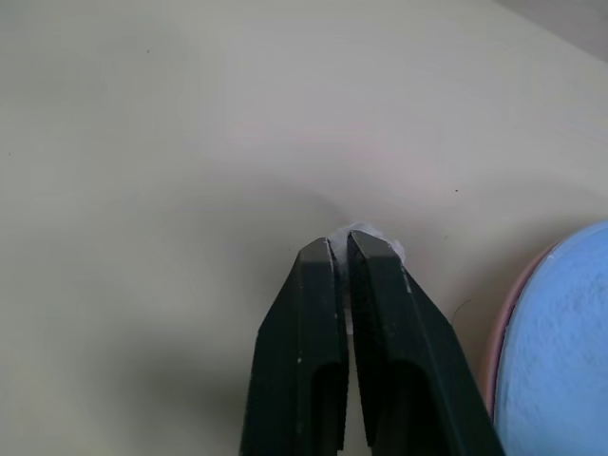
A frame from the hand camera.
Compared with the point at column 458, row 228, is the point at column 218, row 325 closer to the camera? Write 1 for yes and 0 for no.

1

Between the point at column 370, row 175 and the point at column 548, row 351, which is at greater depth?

The point at column 370, row 175

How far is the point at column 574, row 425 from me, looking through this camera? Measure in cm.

11.0 cm

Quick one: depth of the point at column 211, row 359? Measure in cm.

9.2 cm

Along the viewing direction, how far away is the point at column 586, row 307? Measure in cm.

12.6 cm

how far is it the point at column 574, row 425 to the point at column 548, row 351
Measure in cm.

2.1 cm

